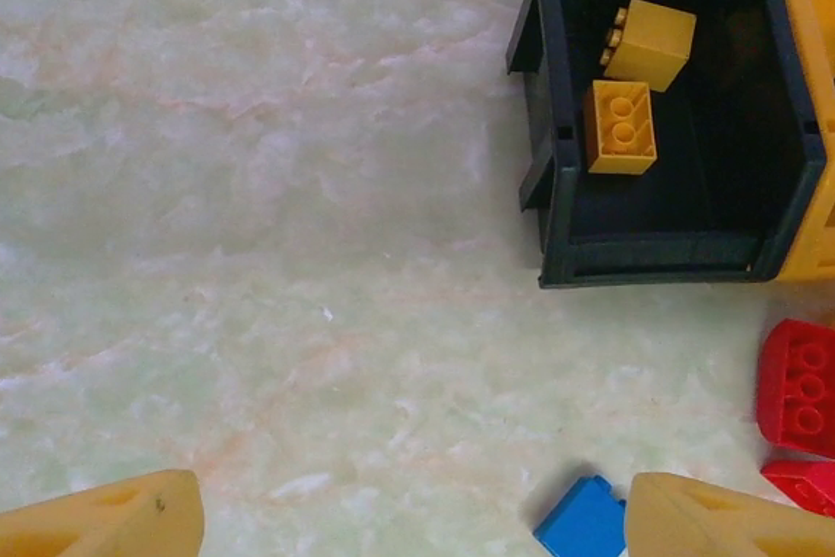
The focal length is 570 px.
width of the yellow brick at pixel (618, 107) more than 0.6 in? Return a boolean. Answer: true
Horizontally in the photo, is the path from the blue lego at pixel (583, 532) to the black rectangular plastic bin at pixel (716, 213) to the right or to the left? Answer: right
which way does the blue lego at pixel (583, 532) move in the image to get to the yellow brick at pixel (618, 107), up or down? Answer: up
If the yellow brick at pixel (618, 107) marks the destination, how far should the black rectangular plastic bin at pixel (716, 213) travel left/right, up/down and forward/back as the camera sees it? Answer in inches. Answer: left 2.1 in, then up 2.4 in, then forward 0.1 in
